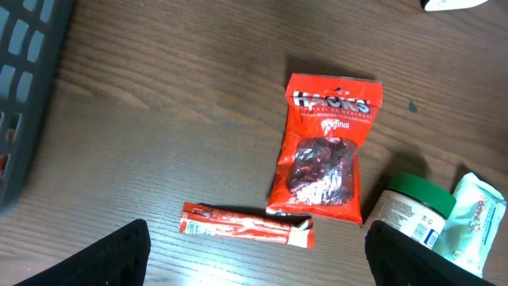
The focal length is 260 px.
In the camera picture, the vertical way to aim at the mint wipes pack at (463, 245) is down.
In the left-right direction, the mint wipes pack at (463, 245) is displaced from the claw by 0.24 m to the right.
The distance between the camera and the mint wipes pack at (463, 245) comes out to 0.30 m.
